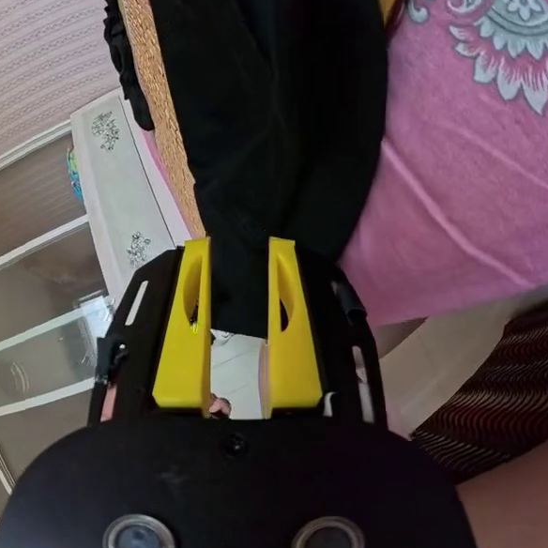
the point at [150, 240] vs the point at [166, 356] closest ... The point at [166, 356]
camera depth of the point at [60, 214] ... 1.46 m
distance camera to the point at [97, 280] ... 1.38 m
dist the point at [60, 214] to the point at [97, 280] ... 0.66 m
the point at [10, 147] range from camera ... 1.25 m
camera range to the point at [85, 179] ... 1.31 m
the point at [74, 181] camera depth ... 1.50 m
